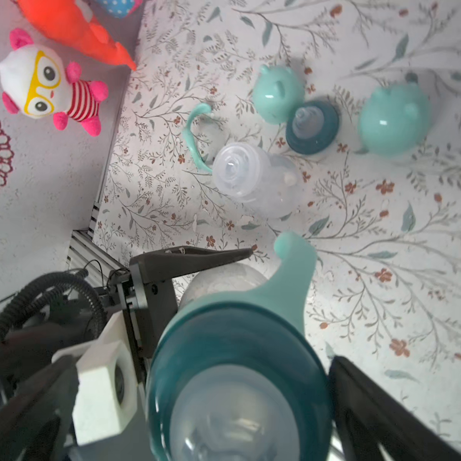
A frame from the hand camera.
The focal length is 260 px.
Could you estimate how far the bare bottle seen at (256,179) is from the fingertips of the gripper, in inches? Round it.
8

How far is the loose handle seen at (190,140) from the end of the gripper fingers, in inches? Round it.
14

